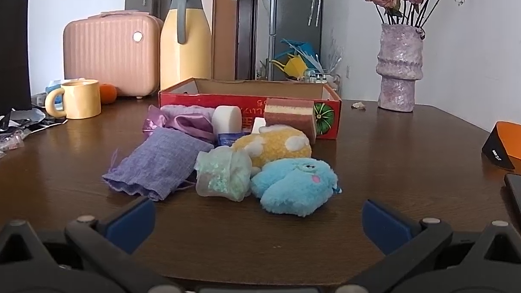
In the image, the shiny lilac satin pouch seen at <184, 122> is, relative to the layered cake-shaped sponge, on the left.
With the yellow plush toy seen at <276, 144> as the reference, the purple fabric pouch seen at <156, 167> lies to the left in the picture.
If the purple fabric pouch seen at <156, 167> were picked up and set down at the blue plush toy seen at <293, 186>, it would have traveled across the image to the right.
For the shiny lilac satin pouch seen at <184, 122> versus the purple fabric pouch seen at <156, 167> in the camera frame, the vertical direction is up.
